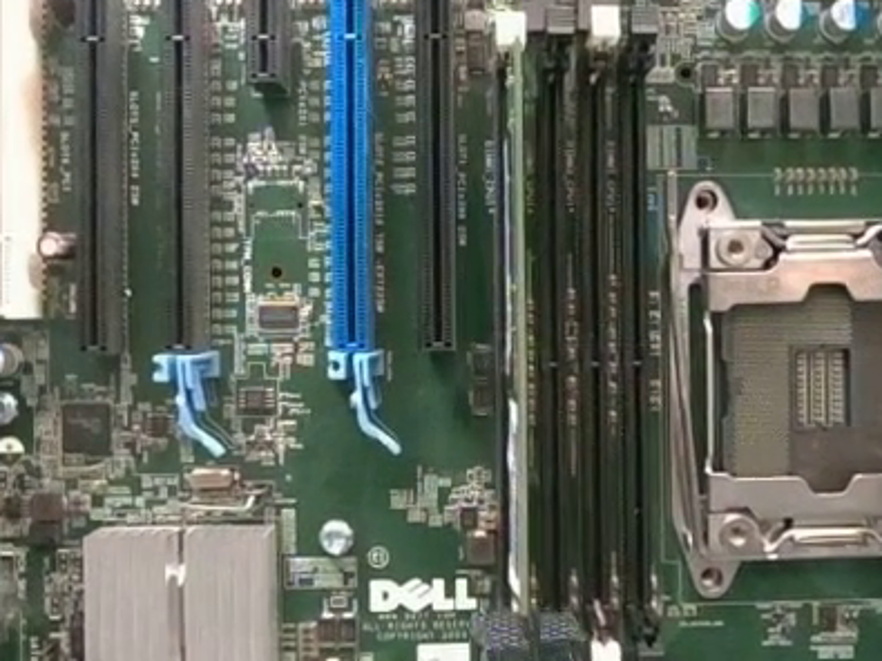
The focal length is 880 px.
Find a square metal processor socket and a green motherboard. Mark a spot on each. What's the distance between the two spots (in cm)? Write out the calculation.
Square metal processor socket: pixel (820, 369), depth ≈ 22.0 cm
Green motherboard: pixel (333, 436), depth ≈ 21.9 cm
Difference across the image ≈ 12.3 cm
Depth difference = 22.0 − 21.9 = 0.1 cm
Distance = √(difference across the image² + depth difference²) = √(12.3² + 0.1²) = 12.3 cm
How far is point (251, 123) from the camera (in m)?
0.220
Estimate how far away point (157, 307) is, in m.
0.219
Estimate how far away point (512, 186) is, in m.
0.210
